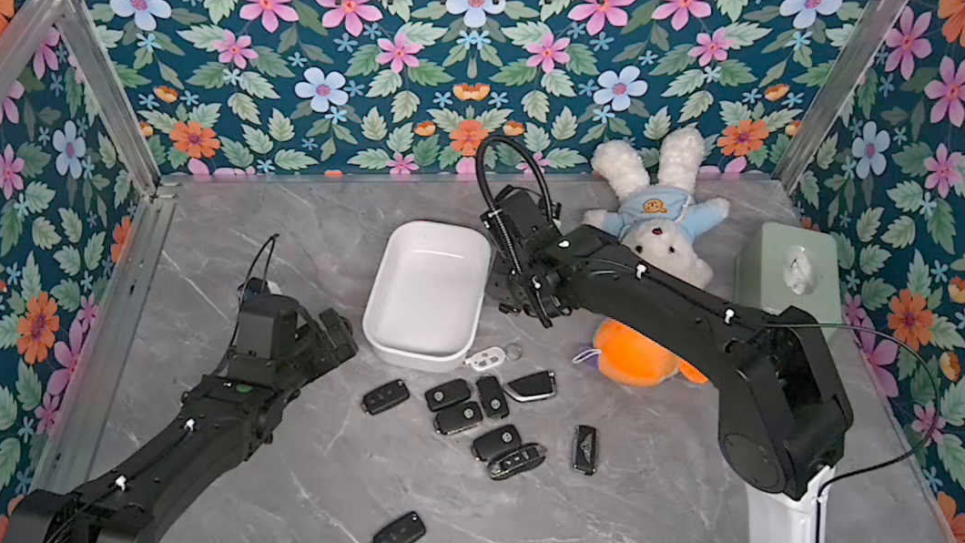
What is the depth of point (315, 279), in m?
1.087
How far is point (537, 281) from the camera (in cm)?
69.3
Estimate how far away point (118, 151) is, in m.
1.179
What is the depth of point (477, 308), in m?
0.974
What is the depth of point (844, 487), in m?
0.881
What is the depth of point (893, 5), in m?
0.953
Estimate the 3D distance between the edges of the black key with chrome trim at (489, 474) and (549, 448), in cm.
8.8
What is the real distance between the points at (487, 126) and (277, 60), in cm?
37.4
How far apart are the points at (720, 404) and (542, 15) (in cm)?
67.6
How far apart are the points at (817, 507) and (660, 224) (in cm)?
50.8
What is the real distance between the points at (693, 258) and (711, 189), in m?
0.250
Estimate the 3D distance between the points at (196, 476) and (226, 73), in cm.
73.0
